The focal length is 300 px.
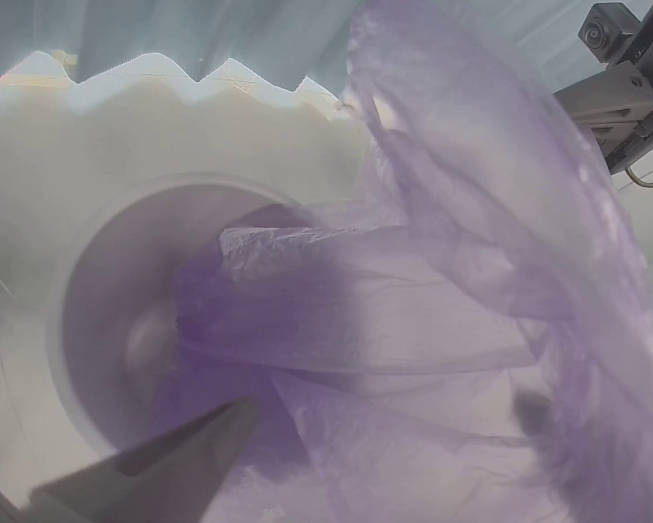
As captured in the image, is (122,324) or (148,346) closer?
(122,324)

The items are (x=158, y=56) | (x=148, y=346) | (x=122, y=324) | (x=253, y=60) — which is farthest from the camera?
(x=253, y=60)

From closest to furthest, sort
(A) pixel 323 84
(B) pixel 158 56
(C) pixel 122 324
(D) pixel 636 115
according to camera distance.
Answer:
1. (D) pixel 636 115
2. (C) pixel 122 324
3. (B) pixel 158 56
4. (A) pixel 323 84

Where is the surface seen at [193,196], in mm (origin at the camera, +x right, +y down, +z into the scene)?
(-107, -50, 229)

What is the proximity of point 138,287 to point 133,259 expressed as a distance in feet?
0.177

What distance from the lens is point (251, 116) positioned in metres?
0.602

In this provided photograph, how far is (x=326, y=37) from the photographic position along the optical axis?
51.7cm

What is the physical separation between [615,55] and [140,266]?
0.389 metres

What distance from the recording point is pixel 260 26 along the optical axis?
1.682 ft

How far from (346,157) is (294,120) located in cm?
15.5

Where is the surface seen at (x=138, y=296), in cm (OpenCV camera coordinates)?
(-19.7, 3.7, 29.0)

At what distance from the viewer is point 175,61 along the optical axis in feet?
1.641

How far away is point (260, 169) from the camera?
0.564 m

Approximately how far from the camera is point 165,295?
0.356m

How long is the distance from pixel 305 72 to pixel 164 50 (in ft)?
0.993

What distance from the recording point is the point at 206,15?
40.6cm

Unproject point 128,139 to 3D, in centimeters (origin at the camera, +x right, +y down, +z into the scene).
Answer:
(-34.2, -19.8, 44.2)

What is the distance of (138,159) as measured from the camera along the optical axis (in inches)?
17.39

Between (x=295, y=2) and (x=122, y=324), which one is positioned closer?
(x=122, y=324)

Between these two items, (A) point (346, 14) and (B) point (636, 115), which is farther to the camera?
(A) point (346, 14)

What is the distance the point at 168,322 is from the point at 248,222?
0.210 meters

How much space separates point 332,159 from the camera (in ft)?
2.234

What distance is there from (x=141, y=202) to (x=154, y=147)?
1.152 ft
